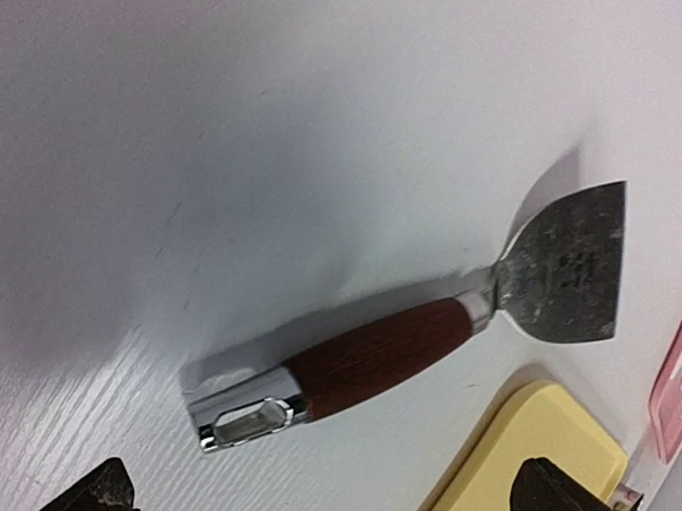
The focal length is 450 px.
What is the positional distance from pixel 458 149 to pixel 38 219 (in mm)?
156

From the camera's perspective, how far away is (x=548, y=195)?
21.7 centimetres

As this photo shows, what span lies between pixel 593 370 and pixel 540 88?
212 mm

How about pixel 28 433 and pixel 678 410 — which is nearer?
pixel 28 433

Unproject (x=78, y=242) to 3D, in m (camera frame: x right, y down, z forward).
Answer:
(-0.076, -0.004, 0.115)

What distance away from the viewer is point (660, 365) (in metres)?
0.394

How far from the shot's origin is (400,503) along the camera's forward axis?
21.0 cm

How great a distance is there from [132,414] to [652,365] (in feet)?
1.525

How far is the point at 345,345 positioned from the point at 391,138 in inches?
3.01

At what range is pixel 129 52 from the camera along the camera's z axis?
111 mm

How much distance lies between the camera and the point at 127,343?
0.418ft

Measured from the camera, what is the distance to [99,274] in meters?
0.120

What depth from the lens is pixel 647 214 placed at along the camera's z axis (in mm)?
294

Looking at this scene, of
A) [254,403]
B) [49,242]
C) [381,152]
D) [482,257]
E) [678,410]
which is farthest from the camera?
[678,410]

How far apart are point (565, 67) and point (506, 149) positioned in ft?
0.233

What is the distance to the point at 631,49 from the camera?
9.68 inches

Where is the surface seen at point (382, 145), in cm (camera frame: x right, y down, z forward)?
(1.5, -4.0, 16.0)

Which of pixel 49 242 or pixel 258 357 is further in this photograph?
pixel 258 357

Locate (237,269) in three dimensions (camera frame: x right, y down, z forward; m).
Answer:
(-0.033, 0.004, 0.142)

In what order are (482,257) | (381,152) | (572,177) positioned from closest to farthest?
(381,152) < (482,257) < (572,177)

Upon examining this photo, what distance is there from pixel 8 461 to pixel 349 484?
0.472 ft

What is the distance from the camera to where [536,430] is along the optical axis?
258 millimetres

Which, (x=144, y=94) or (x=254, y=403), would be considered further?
(x=254, y=403)
